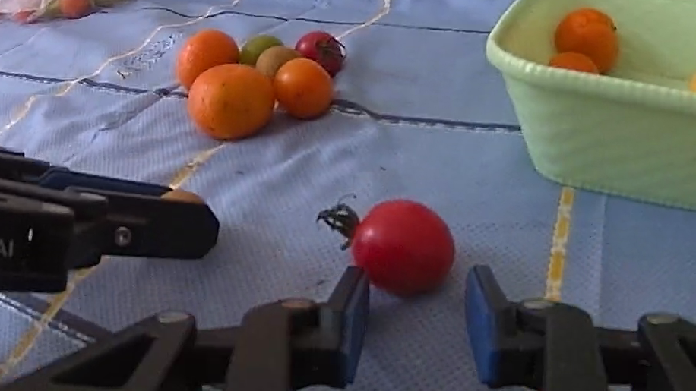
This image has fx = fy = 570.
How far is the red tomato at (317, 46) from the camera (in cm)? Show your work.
Real size ≈ 2.8 cm
Endpoints: (303, 36), (343, 64)
Apparent size = sqrt((343 - 303)^2 + (64 - 36)^2) = 49 px
Distance from the camera = focal length * real size / apparent size = 570 * 2.8 / 49 = 32.6 cm
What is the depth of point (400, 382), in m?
0.143
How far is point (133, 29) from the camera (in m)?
0.420
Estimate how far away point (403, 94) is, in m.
0.300
